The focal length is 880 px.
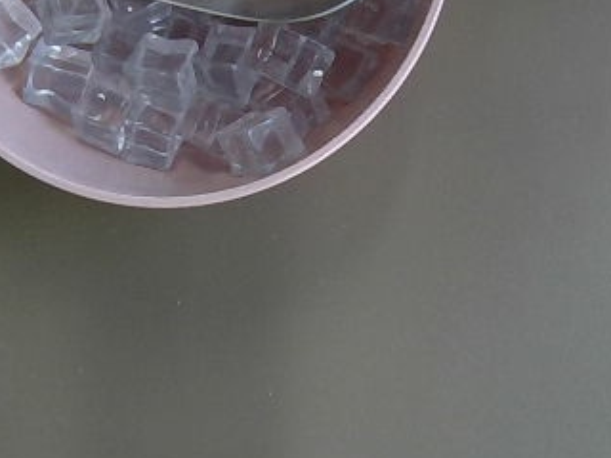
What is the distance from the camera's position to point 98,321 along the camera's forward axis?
0.401 meters

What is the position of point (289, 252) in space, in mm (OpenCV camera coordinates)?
(-7, 11, 397)

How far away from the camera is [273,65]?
334 millimetres

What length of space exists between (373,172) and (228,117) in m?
0.083

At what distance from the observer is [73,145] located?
34.4cm

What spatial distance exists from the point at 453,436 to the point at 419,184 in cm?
11.4

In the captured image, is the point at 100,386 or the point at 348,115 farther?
the point at 100,386

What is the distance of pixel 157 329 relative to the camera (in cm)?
40.0

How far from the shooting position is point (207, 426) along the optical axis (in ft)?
1.304

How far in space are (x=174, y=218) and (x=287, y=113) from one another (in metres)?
0.093

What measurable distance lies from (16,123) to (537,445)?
0.258m

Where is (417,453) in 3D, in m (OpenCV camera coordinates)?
(0.050, 0.101, 0.392)

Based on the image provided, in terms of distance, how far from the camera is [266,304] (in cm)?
39.7

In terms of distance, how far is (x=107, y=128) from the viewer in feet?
1.145

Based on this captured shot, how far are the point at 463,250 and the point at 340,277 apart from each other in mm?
56

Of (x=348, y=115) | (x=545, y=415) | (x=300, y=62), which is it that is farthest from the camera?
(x=545, y=415)

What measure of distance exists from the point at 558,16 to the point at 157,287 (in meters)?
0.216

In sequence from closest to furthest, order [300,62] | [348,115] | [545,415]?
[348,115] < [300,62] < [545,415]

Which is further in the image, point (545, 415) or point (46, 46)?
point (545, 415)

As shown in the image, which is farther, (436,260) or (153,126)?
(436,260)

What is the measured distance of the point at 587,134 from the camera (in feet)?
1.284

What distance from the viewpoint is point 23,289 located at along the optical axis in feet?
1.324

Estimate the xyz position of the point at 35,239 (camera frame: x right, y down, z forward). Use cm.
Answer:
(-12.3, 0.5, 40.4)
